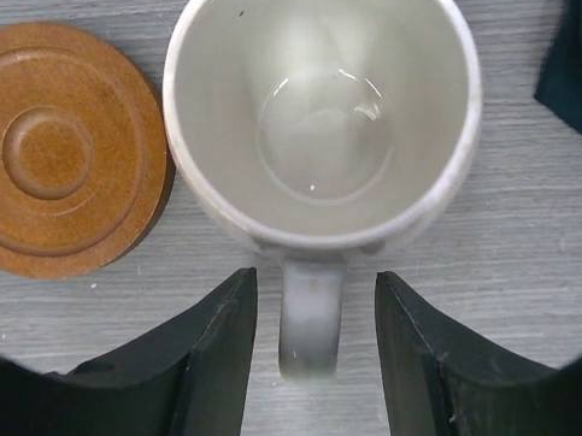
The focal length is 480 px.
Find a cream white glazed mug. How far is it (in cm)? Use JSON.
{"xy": [323, 92], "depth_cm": 18.3}
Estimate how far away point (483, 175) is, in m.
0.208
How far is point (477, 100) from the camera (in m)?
0.117
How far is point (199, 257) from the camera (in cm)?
21.4
